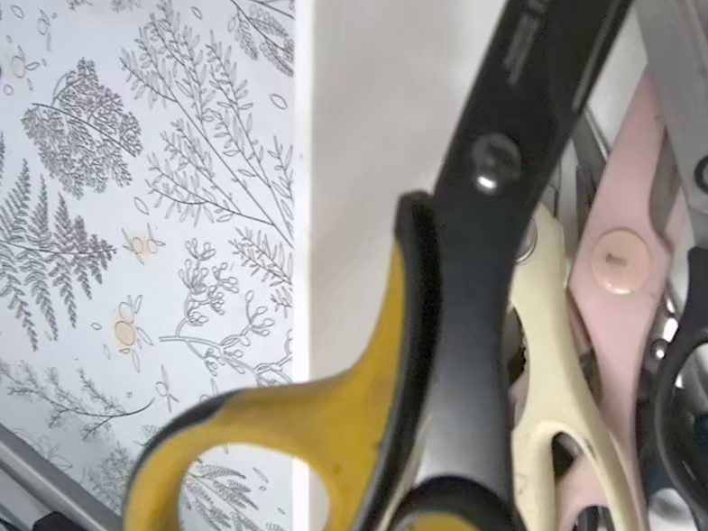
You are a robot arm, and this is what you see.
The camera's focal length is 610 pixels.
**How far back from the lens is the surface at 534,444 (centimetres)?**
The z-distance from the camera to the surface at 534,444 is 16.1 cm.

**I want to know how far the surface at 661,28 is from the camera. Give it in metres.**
Relative to the camera, the surface at 661,28 sits at a depth of 0.140 m.

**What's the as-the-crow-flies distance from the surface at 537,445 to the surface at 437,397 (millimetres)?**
As the crow flies, the surface at 537,445 to the surface at 437,397 is 89 mm.

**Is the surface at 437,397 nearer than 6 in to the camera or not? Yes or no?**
Yes.

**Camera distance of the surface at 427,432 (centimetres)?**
The surface at 427,432 lies at roughly 8.7 cm from the camera.

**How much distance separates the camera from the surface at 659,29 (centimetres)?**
The distance between the lens and the surface at 659,29 is 14.0 cm.

